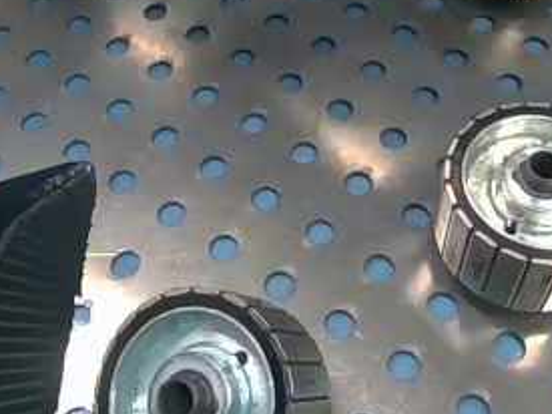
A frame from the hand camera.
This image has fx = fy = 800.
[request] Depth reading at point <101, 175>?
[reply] Depth: 20.2 cm.
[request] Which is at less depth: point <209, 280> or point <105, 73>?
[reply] Point <209, 280>.
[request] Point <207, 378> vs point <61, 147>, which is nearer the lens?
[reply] It looks like point <207, 378> is nearer.
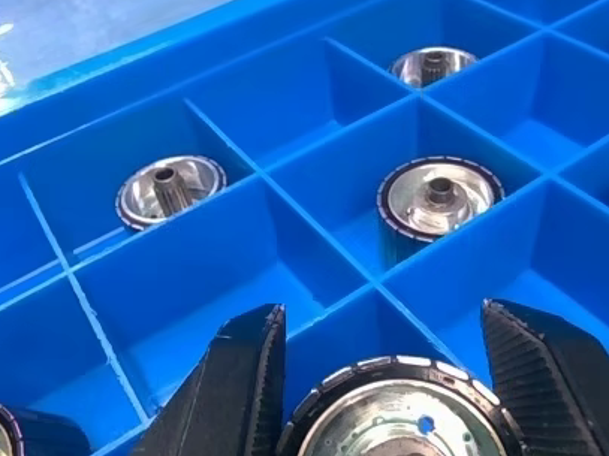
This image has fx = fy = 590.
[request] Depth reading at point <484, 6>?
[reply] Depth: 21.6 cm.
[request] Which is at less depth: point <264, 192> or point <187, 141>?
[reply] Point <264, 192>.
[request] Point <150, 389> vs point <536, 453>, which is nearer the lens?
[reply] It looks like point <536, 453> is nearer.
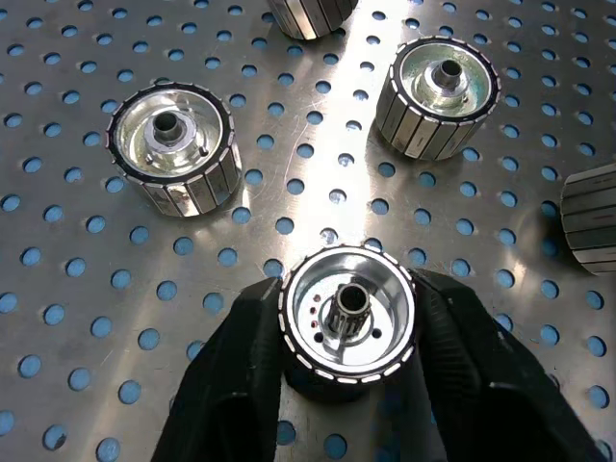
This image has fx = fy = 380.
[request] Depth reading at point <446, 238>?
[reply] Depth: 13.2 cm.
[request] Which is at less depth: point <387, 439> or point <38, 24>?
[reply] Point <387, 439>.
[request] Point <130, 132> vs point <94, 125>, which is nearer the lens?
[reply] It looks like point <130, 132> is nearer.
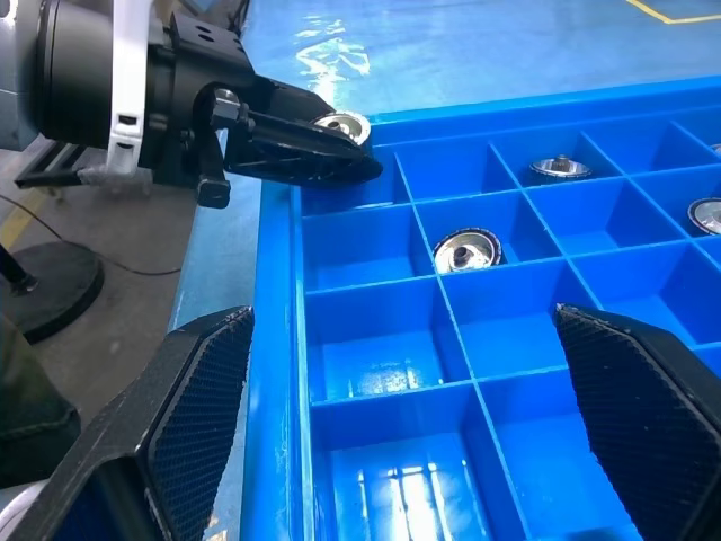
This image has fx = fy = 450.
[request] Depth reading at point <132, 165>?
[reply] Depth: 17.0 cm.
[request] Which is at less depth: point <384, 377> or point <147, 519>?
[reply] Point <147, 519>.
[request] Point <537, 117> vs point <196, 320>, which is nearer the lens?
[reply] It looks like point <196, 320> is nearer.
